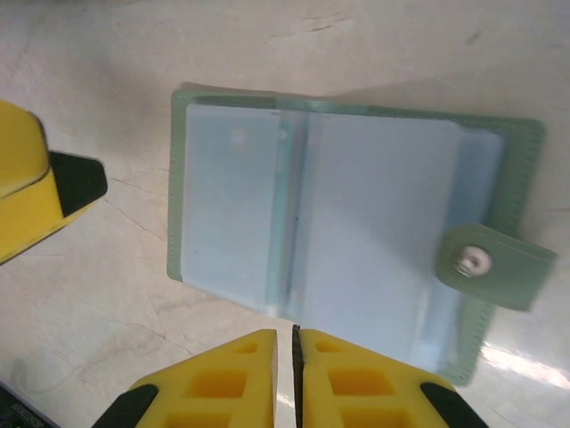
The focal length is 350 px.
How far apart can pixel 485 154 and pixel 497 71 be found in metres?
0.028

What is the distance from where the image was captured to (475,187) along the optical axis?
117mm

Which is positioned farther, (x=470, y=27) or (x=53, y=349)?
(x=53, y=349)

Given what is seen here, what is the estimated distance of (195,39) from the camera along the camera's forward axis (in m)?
0.171

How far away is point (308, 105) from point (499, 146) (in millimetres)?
74

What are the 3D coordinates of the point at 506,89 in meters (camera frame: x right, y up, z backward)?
(0.076, 0.042, -0.116)

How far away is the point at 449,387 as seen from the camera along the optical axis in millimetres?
62

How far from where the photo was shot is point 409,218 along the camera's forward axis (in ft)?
0.422

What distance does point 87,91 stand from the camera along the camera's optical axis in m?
0.216

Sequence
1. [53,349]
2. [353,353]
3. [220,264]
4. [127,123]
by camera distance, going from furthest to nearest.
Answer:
[53,349] > [127,123] > [220,264] > [353,353]

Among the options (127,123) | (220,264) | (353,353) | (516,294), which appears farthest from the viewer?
(127,123)

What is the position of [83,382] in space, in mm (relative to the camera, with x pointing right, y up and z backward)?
(-164, -138, -287)

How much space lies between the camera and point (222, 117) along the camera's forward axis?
0.164 metres

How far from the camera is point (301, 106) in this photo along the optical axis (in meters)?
0.152

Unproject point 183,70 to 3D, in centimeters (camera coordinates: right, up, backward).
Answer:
(-5.0, 7.4, -17.8)

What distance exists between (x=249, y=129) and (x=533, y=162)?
109mm

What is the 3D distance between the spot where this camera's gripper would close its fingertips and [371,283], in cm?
6.0

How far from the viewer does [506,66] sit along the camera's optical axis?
115 millimetres

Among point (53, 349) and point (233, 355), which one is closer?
point (233, 355)

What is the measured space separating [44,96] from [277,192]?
19.4 cm

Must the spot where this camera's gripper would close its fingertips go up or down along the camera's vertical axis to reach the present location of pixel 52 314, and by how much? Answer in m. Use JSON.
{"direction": "down", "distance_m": 0.048}

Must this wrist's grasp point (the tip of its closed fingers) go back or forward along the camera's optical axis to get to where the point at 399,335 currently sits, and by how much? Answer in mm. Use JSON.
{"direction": "forward", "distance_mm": 46}

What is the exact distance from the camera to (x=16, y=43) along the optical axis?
0.240 metres

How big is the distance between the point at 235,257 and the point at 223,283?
1.8 centimetres

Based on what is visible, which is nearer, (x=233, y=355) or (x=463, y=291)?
(x=233, y=355)

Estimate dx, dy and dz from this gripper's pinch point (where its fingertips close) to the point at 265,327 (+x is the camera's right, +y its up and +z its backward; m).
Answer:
(-0.009, -0.024, -0.093)

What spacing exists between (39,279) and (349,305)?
0.884 feet
